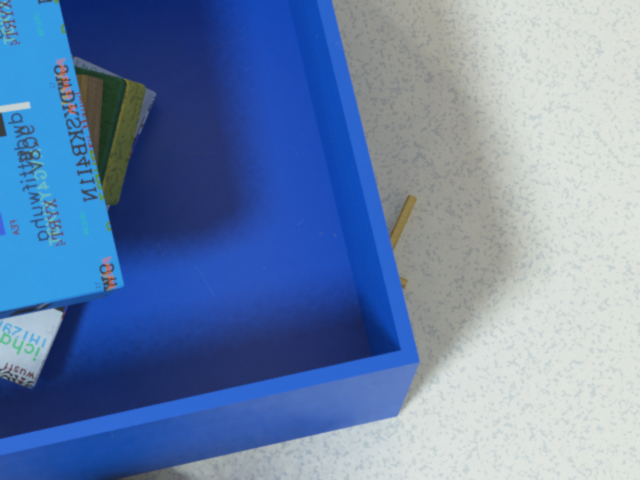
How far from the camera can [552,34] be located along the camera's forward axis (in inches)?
30.39

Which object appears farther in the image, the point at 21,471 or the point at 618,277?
the point at 618,277

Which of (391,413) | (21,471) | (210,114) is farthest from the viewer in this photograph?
(210,114)

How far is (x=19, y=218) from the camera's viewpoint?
579 mm

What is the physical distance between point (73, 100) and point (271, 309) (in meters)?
0.184

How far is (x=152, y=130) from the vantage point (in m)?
0.755

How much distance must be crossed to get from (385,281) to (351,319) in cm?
16.8

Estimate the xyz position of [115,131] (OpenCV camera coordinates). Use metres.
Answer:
(-0.097, -0.052, 0.655)

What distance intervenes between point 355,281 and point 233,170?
0.092m

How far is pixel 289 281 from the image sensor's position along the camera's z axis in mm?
733

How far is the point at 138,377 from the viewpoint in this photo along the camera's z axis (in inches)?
28.37

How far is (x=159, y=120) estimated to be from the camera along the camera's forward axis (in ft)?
2.481

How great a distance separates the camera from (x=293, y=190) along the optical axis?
0.746 meters

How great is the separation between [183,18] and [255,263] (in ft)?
0.483

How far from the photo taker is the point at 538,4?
0.777 m

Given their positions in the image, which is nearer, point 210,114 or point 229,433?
point 229,433

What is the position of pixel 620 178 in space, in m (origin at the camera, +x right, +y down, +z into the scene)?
(0.164, -0.033, 0.751)

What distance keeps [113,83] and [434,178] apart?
7.60 inches

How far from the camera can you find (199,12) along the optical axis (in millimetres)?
772

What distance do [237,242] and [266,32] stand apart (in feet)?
0.400

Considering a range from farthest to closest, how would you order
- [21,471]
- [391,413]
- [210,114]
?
[210,114] → [391,413] → [21,471]

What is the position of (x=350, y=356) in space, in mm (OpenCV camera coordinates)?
(16, 61, 723)
